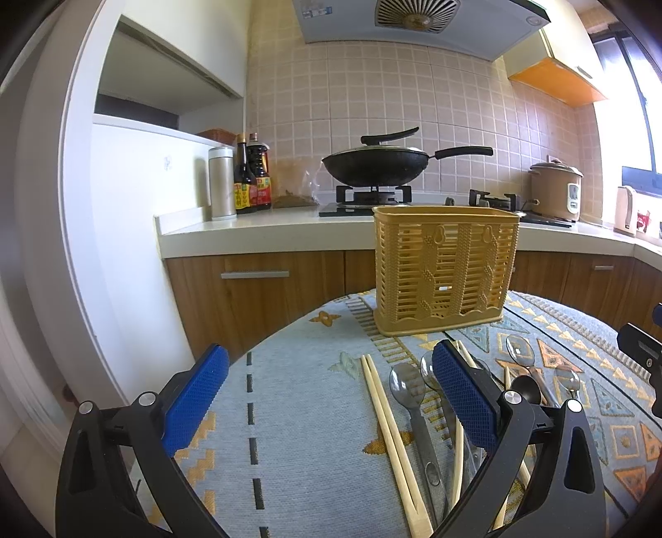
depth from camera for the spot at (406, 70)
Round it. Tell me briefly.
The spot at (406, 70) sits 79 centimeters from the camera.
What's the range from the camera to the spot at (253, 156)? Round it. Tell me briefly.
In this image, the depth of the spot at (253, 156) is roughly 81 centimeters.
Depth check: is the spot at (348, 418) in front of the spot at (177, 247) from the camera's point of view?
yes
How much distance separates the camera from the spot at (459, 103)? Round it. Tell me briefly.
The spot at (459, 103) has a depth from the camera of 82 centimeters.
how far away is the spot at (459, 390) from the spot at (177, 247)
Round it. Tell me briefly.
The real-world distance between the spot at (177, 247) and the spot at (459, 390) is approximately 55 centimeters.
Can you tell how far the spot at (279, 168) is from the camera? Round it. Tell me briefly.
From the lens, the spot at (279, 168) is about 95 centimeters away.
How far does the spot at (459, 390) lie from the point of view of this shot? Round it. Tell me briefly.
The camera sees the spot at (459, 390) at a depth of 8 centimeters.
